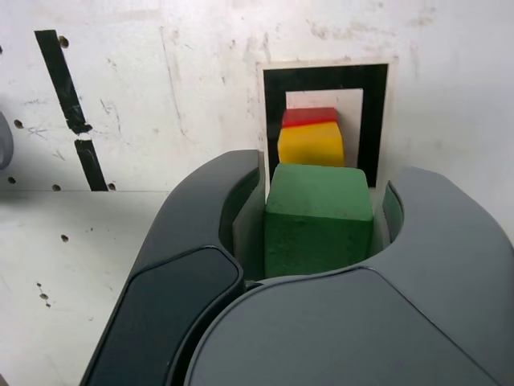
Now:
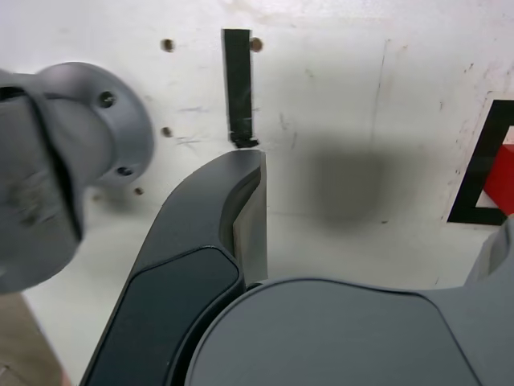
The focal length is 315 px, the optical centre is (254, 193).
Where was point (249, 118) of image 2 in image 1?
[78, 106]
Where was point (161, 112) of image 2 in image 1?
[9, 106]
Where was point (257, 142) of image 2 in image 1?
[90, 127]
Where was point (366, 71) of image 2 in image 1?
[154, 56]
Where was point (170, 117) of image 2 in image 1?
[17, 110]
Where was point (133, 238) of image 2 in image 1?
[20, 225]
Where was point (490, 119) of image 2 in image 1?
[267, 87]
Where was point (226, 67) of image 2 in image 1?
[47, 64]
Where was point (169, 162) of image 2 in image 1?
[29, 151]
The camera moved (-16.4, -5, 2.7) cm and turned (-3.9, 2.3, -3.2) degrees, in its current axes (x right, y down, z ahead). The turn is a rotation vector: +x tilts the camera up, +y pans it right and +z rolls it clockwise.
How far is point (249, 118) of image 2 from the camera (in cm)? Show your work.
Match in image 1: (78, 106)
Lens distortion: small
Corrected for the turn = (78, 106) rotated by (3.9, -2.3, 3.2) degrees = (63, 69)
Parallax in x = 63 - 249 = -186 px
Pixels from centre = 63 - 254 = -191 px
Depth = (focal length × move right - pixels from centre × move ahead) / parallax = (315 × (-16.4) - (-191) × 2.7) / (-186) = (-5166 - (-515.7)) / (-186) = -4650.3 / (-186) = 25.0 cm
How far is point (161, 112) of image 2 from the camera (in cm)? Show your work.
Match in image 1: (9, 106)
Lens distortion: small
Corrected for the turn = (9, 106) rotated by (3.9, -2.3, 3.2) degrees = (-12, 64)
Parallax in x = -12 - 161 = -173 px
Pixels from centre = -12 - 254 = -266 px
Depth = (focal length × move right - pixels from centre × move ahead) / parallax = (315 × (-16.4) - (-266) × 2.7) / (-173) = (-5166 - (-718.2)) / (-173) = -4447.8 / (-173) = 25.7 cm
